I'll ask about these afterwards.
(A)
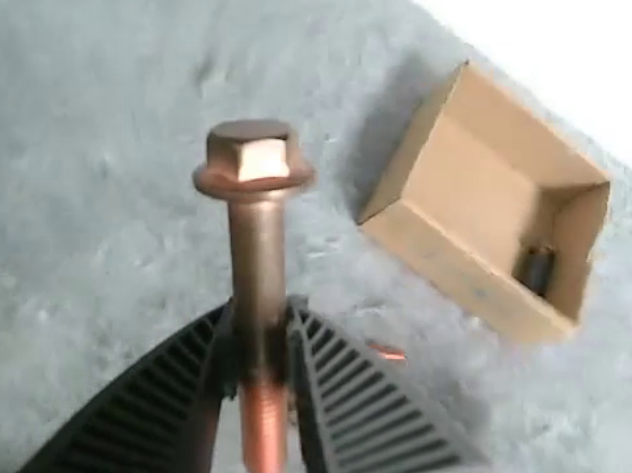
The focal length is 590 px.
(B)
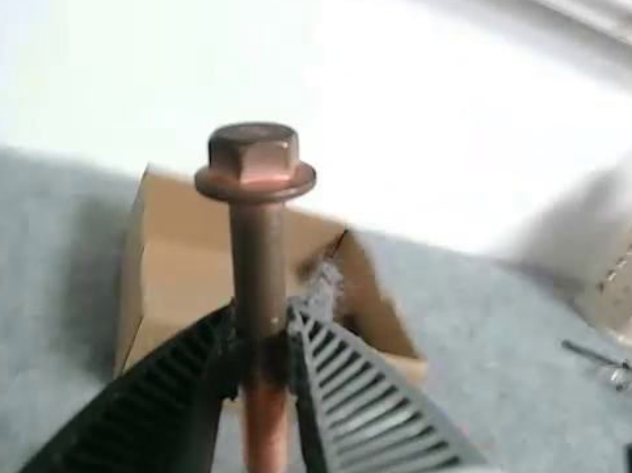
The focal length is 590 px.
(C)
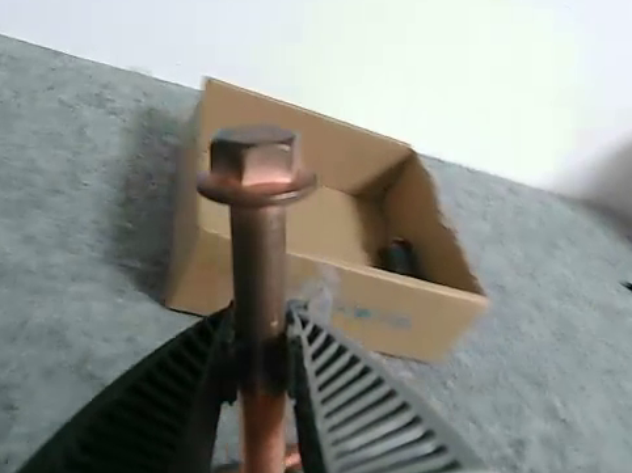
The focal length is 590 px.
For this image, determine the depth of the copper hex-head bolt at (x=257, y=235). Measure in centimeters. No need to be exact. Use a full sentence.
Measured from the camera, the copper hex-head bolt at (x=257, y=235) is 10 cm away.
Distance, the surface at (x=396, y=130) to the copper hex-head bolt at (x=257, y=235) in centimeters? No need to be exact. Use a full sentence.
distance from the surface at (x=396, y=130) to the copper hex-head bolt at (x=257, y=235) is roughly 43 cm
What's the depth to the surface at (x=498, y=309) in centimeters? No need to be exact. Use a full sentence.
The camera sees the surface at (x=498, y=309) at a depth of 39 cm.
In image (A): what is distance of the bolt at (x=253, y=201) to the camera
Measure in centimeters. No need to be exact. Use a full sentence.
The image puts the bolt at (x=253, y=201) at a depth of 10 cm.
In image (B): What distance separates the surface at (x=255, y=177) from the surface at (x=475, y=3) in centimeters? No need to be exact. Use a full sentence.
The Euclidean distance from the surface at (x=255, y=177) to the surface at (x=475, y=3) measures 43 cm.
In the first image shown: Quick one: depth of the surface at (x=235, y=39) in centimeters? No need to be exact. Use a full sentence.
Measured from the camera, the surface at (x=235, y=39) is 41 cm away.
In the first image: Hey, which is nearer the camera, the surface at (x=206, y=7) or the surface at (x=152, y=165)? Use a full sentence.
The surface at (x=206, y=7) and the surface at (x=152, y=165) differ in depth, and the closer of them is the surface at (x=152, y=165).
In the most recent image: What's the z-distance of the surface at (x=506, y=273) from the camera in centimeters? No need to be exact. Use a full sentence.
The distance from the camera to the surface at (x=506, y=273) is 43 cm.
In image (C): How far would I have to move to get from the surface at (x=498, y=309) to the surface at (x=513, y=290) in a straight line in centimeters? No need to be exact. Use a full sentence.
From the surface at (x=498, y=309) to the surface at (x=513, y=290) it is 3 cm.
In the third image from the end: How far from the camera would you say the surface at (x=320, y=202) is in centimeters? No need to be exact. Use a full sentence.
Seen from the camera, the surface at (x=320, y=202) lies at a depth of 40 cm.
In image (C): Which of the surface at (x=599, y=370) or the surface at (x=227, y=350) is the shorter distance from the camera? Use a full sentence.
The surface at (x=599, y=370) and the surface at (x=227, y=350) differ in depth, and the closer of them is the surface at (x=227, y=350).
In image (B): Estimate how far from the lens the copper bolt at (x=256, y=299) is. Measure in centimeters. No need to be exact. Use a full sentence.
Relative to the camera, the copper bolt at (x=256, y=299) sits at a depth of 11 cm.
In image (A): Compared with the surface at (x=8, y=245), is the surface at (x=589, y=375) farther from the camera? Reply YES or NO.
YES.
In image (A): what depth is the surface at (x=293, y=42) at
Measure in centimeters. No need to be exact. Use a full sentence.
The surface at (x=293, y=42) appears at a camera distance of 44 cm.
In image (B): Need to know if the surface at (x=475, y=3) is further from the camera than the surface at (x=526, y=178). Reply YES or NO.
NO.
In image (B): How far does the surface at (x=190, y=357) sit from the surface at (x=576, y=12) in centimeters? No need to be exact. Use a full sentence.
Measured in 3D, the distance from the surface at (x=576, y=12) to the surface at (x=190, y=357) is 50 cm.
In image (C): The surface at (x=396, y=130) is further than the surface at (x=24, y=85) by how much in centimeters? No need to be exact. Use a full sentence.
Along the optical axis, the surface at (x=396, y=130) is offset behind the surface at (x=24, y=85) by 16 cm.
